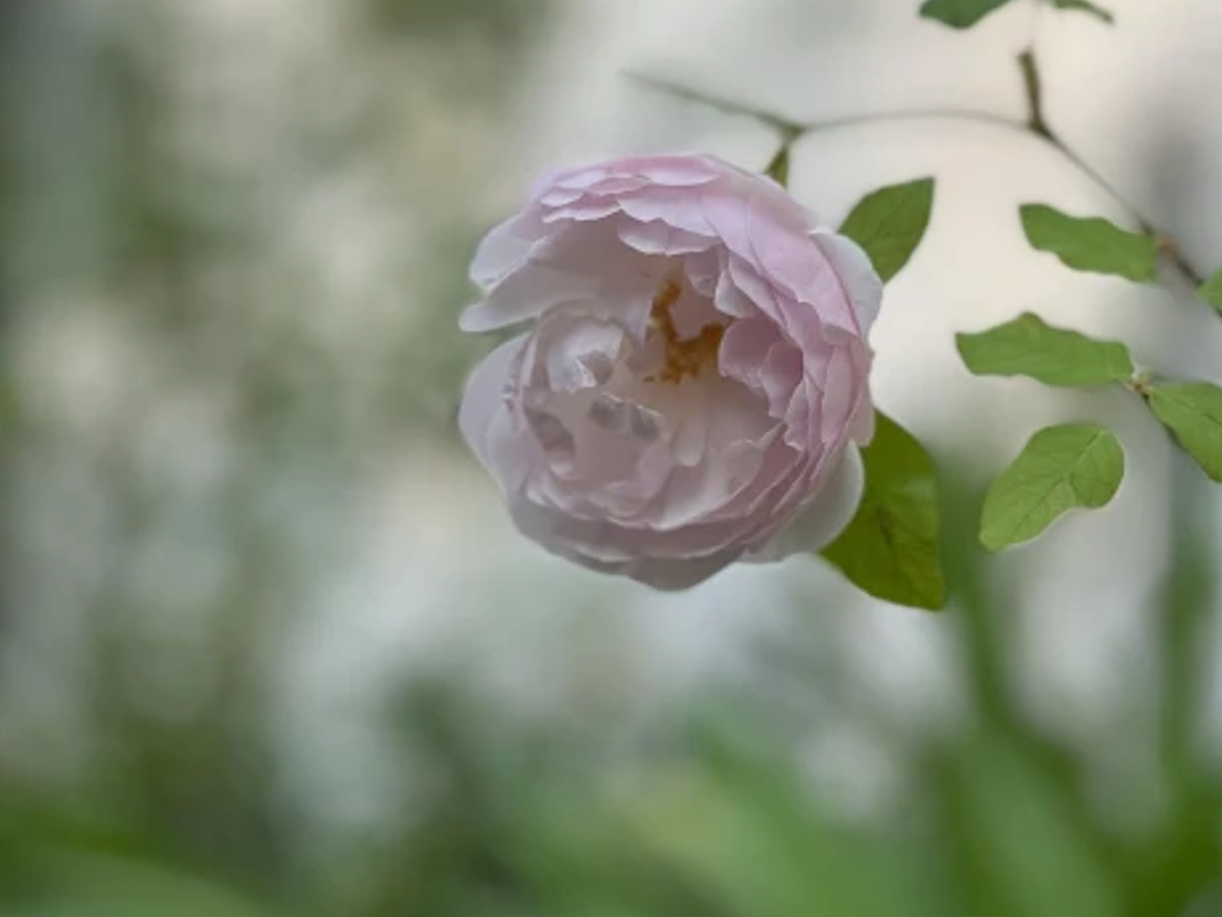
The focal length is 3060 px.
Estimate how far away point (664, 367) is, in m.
0.563
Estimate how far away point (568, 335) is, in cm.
55.7
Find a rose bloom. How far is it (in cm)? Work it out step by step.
Location: (671, 369)
Endpoints: (597, 168), (740, 555)
Size in the image = sqrt((740 - 597)^2 + (555 - 168)^2) = 413 px
Physical size ≈ 7.4 cm
Distance = focal length * physical size / size in the image = 3060 * 7.4 / 413 = 54.8 cm
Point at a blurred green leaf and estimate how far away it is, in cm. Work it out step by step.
Location: (894, 523)
Endpoints: (889, 417), (897, 605)
Size in the image = sqrt((897 - 889)^2 + (605 - 417)^2) = 188 px
Physical size ≈ 3.4 cm
Distance = focal length * physical size / size in the image = 3060 * 3.4 / 188 = 55.3 cm
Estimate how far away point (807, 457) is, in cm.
51.9
